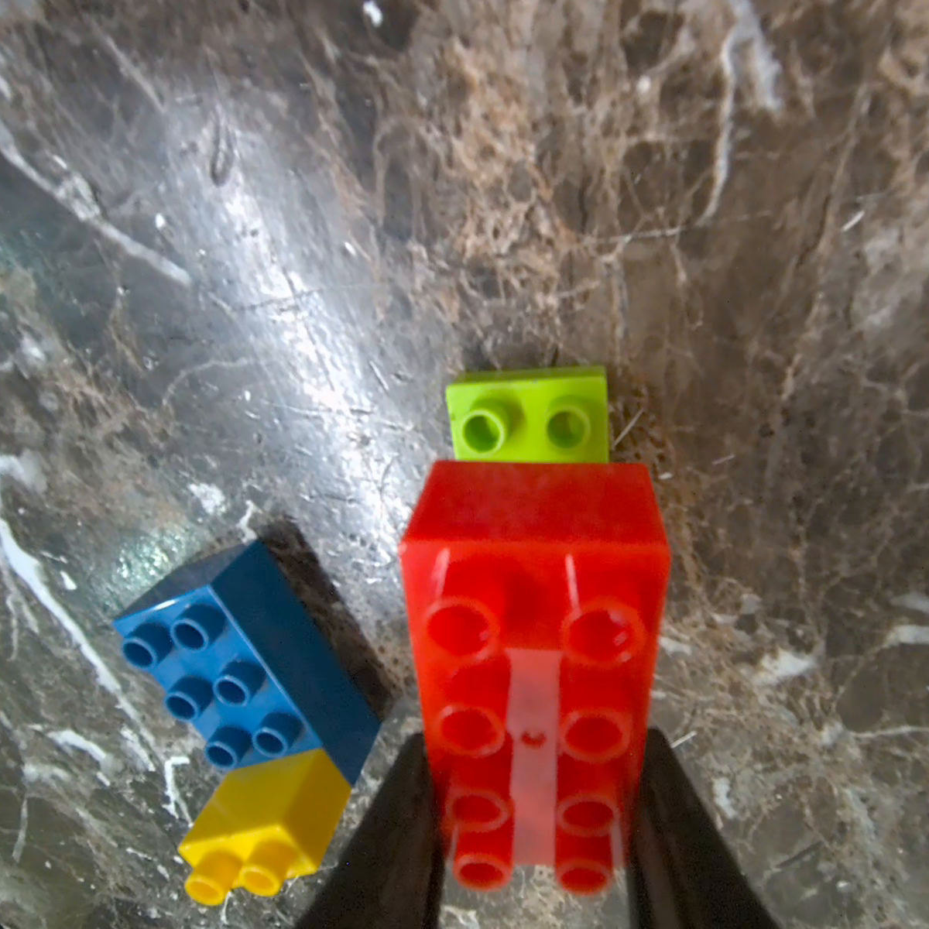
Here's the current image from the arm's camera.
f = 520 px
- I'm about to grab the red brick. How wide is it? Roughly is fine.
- 0.03 m
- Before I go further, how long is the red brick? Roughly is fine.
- 0.06 m
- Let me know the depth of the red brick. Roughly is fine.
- 0.06 m
